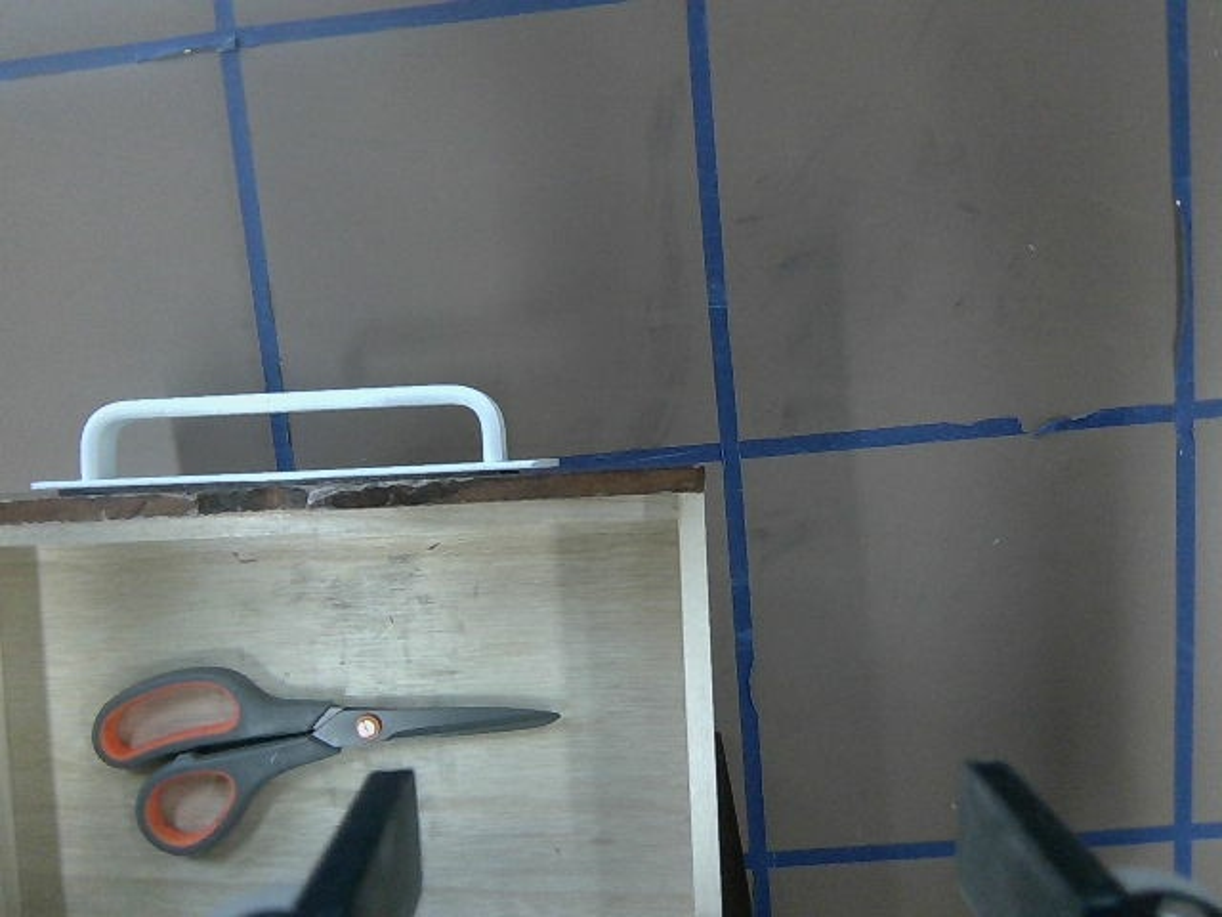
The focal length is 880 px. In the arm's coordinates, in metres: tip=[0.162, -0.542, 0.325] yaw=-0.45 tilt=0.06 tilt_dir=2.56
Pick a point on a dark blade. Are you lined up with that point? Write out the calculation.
Dark blade: at (350, 726)
Spot straight below the gripper: (676, 577)
Error right in the image ≈ -0.139 m
Error up in the image ≈ -0.073 m
Image right, in the arm's axes = (cos(yaw), sin(yaw)) = (cos(-0.45), sin(-0.45)) = (0.900, -0.435)
Image up, in the arm's axes = (-sin(yaw), cos(yaw)) = (0.435, 0.900)
Move = error right × image right + error up × image up = -0.139 × (0.900, -0.435) + (-0.073) × (0.435, 0.900) = (-0.157, -0.005) m
New position = tip + move = (0.162, -0.542) + (-0.157, -0.005) = (0.005, -0.547) m
Distance to move = √((-0.157)² + (-0.005)²) = 0.157 m
Lined up (within 0.02 m)? 0.157 ≥ 0.02, so no
